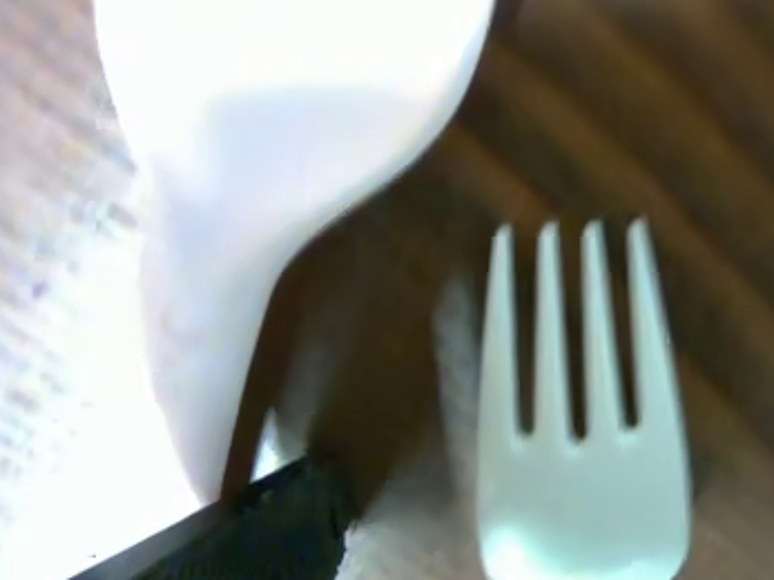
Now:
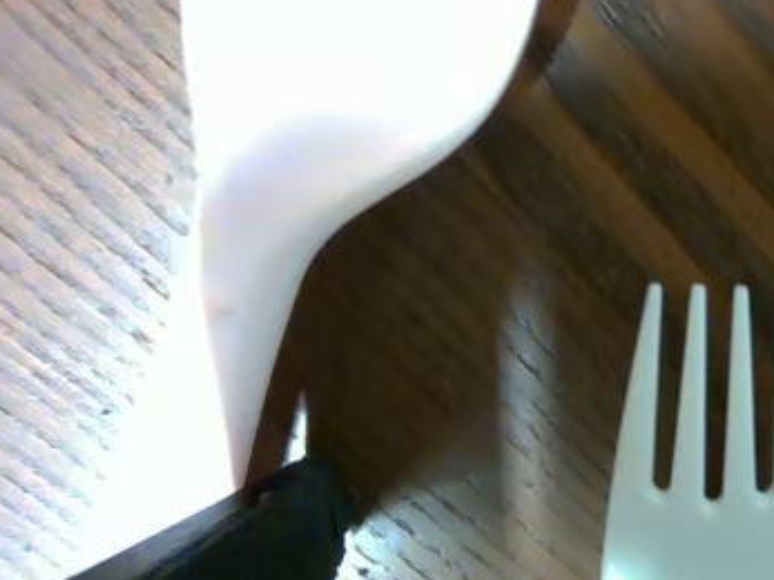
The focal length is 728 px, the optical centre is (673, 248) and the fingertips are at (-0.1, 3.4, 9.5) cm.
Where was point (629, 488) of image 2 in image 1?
[494, 440]
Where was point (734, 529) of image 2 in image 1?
[604, 470]
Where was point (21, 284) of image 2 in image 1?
out of view
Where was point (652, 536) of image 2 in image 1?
[525, 486]
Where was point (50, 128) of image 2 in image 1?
out of view
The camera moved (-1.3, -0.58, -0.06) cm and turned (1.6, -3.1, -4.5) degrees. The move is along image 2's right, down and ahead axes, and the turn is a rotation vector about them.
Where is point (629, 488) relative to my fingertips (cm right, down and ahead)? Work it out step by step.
Same point in image 1: (494, 440)
Lens distortion: small
Without the rotation = (494, 440) rotated by (-1.6, 3.1, 4.5) degrees = (519, 446)
Shift in x = 519 − 629 = -110 px
Pixels from centre = 519 − 673 = -154 px
Depth = (focal length × move right − pixels from centre × move ahead) ÷ shift = (728 × (-1.3) − (-154) × (-0.06)) ÷ (-110) = (-946.4 − 9.24) ÷ (-110) = -955.64 ÷ (-110) = 8.7 cm
Right of the camera = (x − centre x) × depth ÷ focal length = (629 − 673) × 8.7 ÷ 728 = -0.5 cm
Down from the camera = (y − centre y) × depth ÷ focal length = (488 − 248) × 8.7 ÷ 728 = 2.9 cm
From the fingertips = (right, down, depth) − fingertips = (-0.5, 2.9, 8.7) − (-0.1, 3.4, 9.5) = (-0.4, -0.5, -0.8) cm
Is that point where the fingertips would close? yes
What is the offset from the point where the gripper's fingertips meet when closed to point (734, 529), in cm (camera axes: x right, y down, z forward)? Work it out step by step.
Same point in image 1: (604, 470)
Lens distortion: small
Without the rotation = (604, 470) rotated by (-1.6, 3.1, 4.5) degrees = (625, 487)
Shift in x = 625 − 734 = -109 px
Pixels from centre = 625 − 673 = -48 px
Depth = (focal length × move right − pixels from centre × move ahead) ÷ shift = (728 × (-1.3) − (-48) × (-0.06)) ÷ (-109) = (-946.4 − 2.88) ÷ (-109) = -949.28 ÷ (-109) = 8.7 cm
Right of the camera = (x − centre x) × depth ÷ focal length = (734 − 673) × 8.7 ÷ 728 = 0.7 cm
Down from the camera = (y − centre y) × depth ÷ focal length = (529 − 248) × 8.7 ÷ 728 = 3.4 cm
From the fingertips = (right, down, depth) − fingertips = (0.7, 3.4, 8.7) − (-0.1, 3.4, 9.5) = (0.8, 0.0, -0.8) cm
Is that point where the fingertips would close? yes
